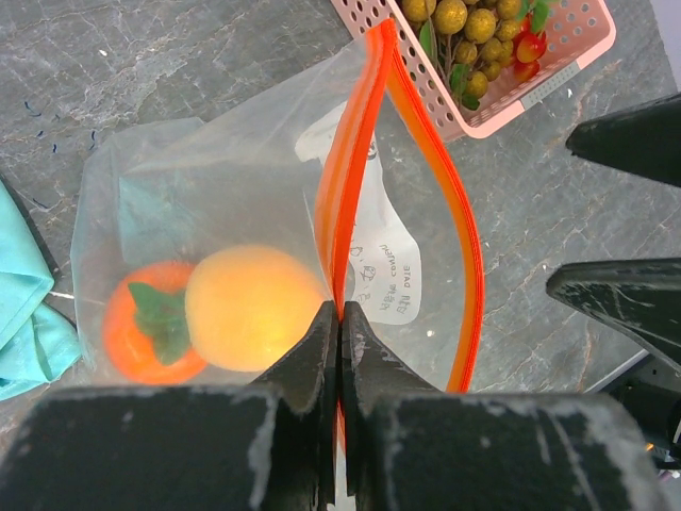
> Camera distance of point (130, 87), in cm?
about 32.4 cm
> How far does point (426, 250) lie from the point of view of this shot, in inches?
about 16.0 in
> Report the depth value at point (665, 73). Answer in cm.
about 53.2 cm
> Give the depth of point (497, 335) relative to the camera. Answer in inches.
about 17.0 in
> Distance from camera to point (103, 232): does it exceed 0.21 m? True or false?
true
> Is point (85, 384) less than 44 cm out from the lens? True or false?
true
